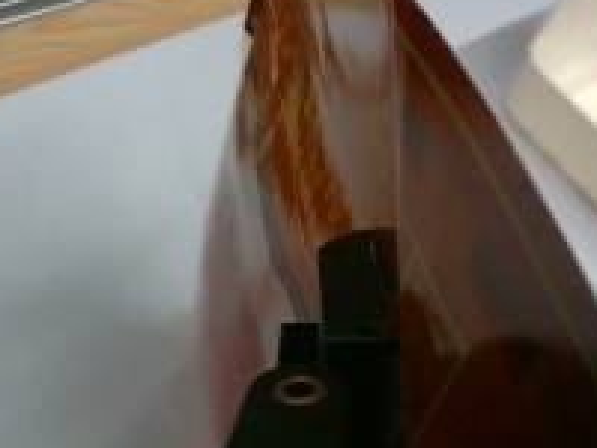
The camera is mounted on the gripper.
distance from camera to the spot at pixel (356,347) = 8.2 centimetres
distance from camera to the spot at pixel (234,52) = 42.1 centimetres
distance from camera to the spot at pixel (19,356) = 29.8 centimetres
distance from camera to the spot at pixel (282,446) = 6.4 centimetres
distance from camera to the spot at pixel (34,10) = 42.3 centimetres
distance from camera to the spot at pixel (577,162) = 40.4 centimetres
